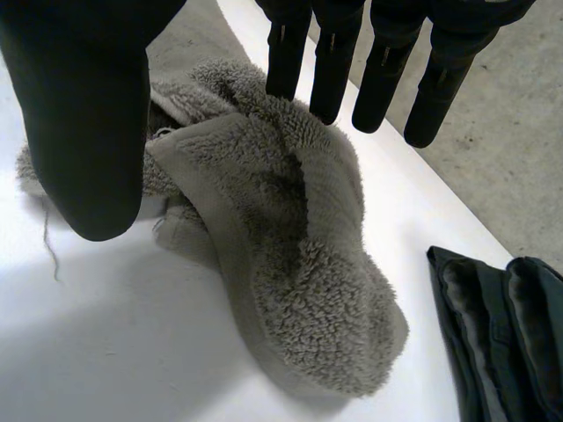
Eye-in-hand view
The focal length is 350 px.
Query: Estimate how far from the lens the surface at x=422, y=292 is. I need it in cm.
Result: Roughly 29.0cm.
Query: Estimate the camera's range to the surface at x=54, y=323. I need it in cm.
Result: Depth: 11.9cm.
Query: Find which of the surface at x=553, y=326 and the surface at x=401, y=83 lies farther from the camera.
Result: The surface at x=401, y=83 is deeper.
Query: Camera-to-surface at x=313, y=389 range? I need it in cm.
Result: Around 15.1cm.
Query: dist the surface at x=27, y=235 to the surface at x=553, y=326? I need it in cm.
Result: It comes to 29.1cm.
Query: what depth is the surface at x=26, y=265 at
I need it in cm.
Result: The depth is 12.6cm.
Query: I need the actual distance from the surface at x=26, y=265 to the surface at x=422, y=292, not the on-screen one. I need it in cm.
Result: It comes to 27.4cm.
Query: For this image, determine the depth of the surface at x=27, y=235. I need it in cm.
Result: Approximately 13.2cm.
